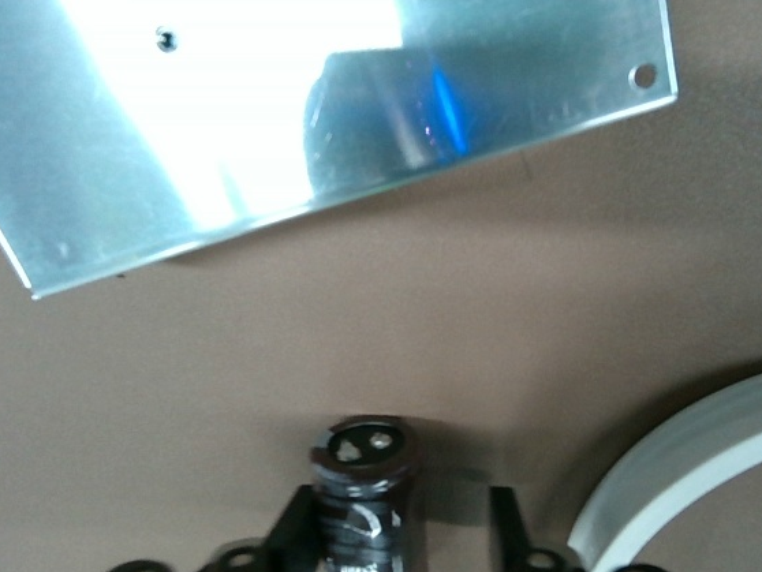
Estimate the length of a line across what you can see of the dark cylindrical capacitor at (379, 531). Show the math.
Physical span ≈ 2.8 cm
Edges: (322, 538), (425, 526)
Apparent span = sqrt((425 - 322)^2 + (538 - 526)^2) = 104 px
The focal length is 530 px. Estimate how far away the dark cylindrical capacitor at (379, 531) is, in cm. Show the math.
Depth = focal length * physical span / apparent span = 530 * 2.8 / 104 = 14.3 cm
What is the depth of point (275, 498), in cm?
17.0
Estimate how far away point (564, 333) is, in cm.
14.1
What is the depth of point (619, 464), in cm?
15.0
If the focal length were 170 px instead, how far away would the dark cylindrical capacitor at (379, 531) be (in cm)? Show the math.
Depth = focal length * physical span / apparent span = 170 * 2.8 / 104 = 4.6 cm
